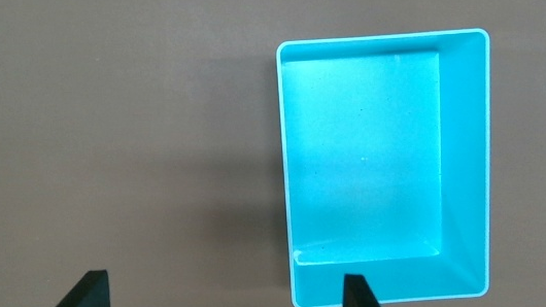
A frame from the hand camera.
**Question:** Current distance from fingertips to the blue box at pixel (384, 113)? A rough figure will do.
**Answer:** About 0.44 metres

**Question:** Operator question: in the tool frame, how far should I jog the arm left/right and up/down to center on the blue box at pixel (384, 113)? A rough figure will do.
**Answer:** Right by 0.19 metres, up by 0.05 metres

